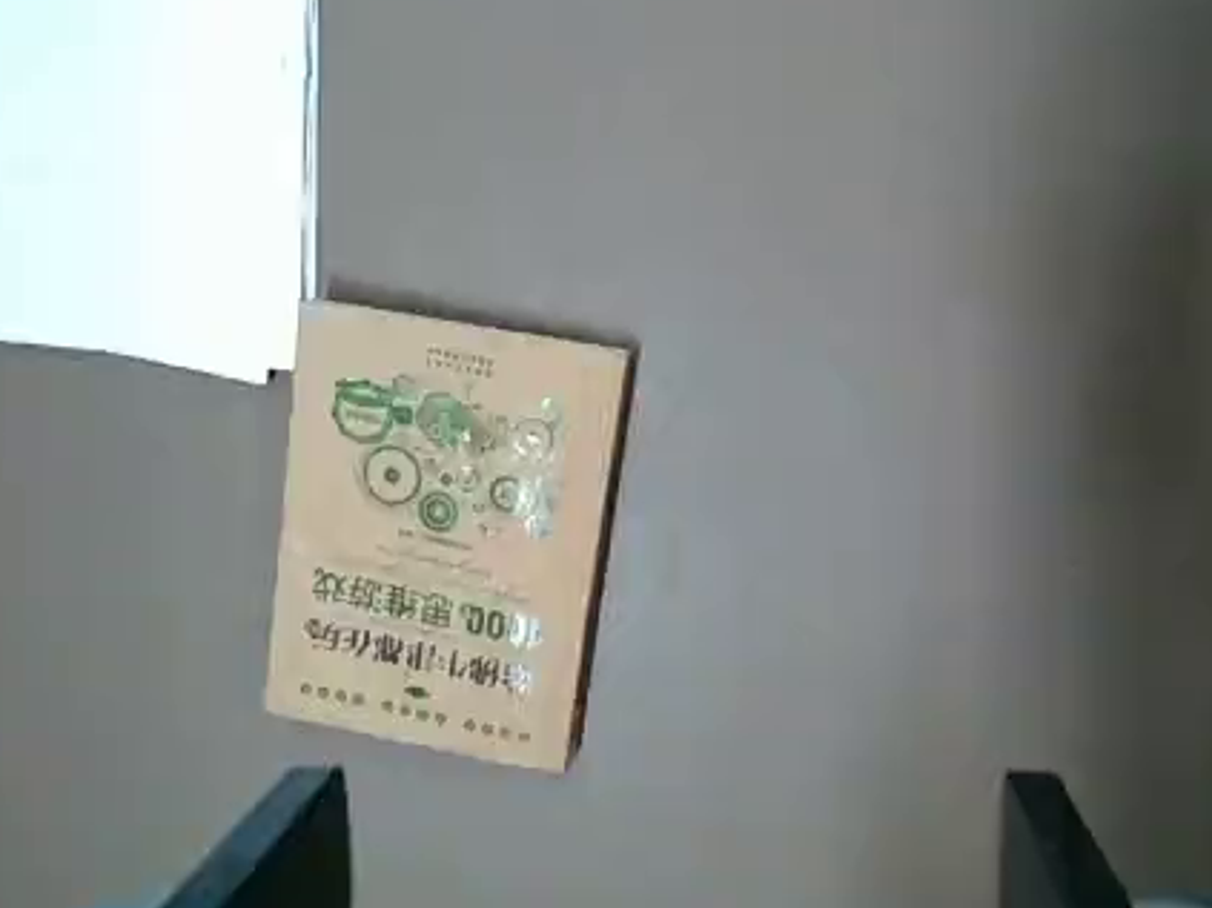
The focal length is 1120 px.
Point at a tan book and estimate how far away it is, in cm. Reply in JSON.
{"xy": [451, 537], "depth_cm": 58.1}
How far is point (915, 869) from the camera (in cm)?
60.4
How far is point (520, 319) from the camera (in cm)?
57.4
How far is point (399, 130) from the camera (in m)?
0.564
